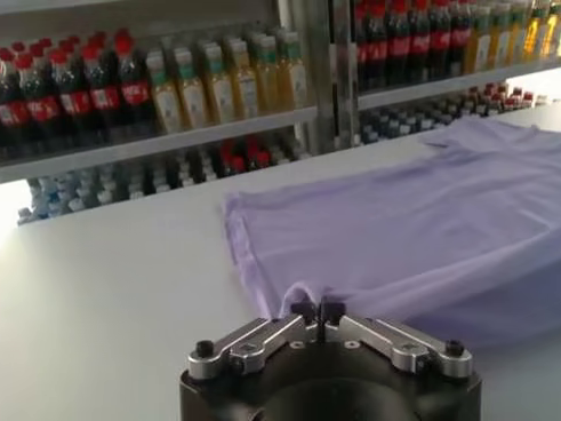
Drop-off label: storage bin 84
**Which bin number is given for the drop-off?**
Bin 84

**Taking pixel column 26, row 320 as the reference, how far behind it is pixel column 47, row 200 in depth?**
Around 79 cm.

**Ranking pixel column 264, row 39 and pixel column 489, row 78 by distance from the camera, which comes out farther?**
Pixel column 489, row 78.

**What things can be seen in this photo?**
There is a purple cloth on a white surface, shelves of bottled drinks behind it, and a gripper at the bottom edge.

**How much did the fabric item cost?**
The photo can't show that.

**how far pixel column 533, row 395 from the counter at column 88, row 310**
Around 36 cm.

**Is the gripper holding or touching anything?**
Yes, its closed fingertips seem to be pinching the edge of the purple cloth.

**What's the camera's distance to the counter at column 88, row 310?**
Around 35 cm.

